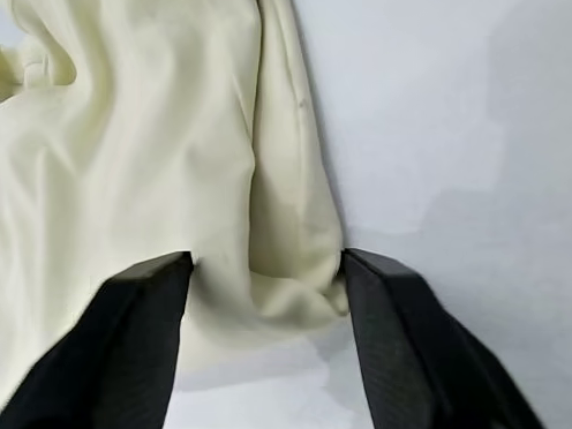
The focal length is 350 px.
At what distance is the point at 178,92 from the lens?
0.125 m

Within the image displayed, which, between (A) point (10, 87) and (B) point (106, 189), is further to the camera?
(A) point (10, 87)

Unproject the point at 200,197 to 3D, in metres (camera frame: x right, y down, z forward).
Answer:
(-0.026, -0.005, 0.105)

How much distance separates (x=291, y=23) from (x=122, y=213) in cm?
9.2

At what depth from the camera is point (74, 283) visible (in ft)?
0.510

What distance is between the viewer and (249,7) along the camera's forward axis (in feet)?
0.386

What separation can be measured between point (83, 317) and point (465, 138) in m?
0.092

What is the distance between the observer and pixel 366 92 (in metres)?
0.107

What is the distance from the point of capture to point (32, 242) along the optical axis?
17.4cm

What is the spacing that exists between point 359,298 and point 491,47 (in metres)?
0.066

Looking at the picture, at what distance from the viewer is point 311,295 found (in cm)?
9.0

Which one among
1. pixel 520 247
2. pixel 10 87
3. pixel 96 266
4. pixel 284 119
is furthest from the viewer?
pixel 10 87

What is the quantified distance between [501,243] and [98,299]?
87mm

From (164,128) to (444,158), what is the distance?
9.2cm

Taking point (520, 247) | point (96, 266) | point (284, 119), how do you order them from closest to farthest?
1. point (520, 247)
2. point (284, 119)
3. point (96, 266)

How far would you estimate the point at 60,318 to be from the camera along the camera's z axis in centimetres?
15.5

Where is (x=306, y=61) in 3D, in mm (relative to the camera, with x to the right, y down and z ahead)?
(7, -49, 120)

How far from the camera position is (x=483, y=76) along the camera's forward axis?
8.6cm

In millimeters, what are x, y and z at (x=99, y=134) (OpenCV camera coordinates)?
(-85, -36, 164)

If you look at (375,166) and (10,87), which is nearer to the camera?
(375,166)

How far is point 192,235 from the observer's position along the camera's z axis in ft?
0.343

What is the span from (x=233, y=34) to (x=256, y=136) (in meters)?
0.034
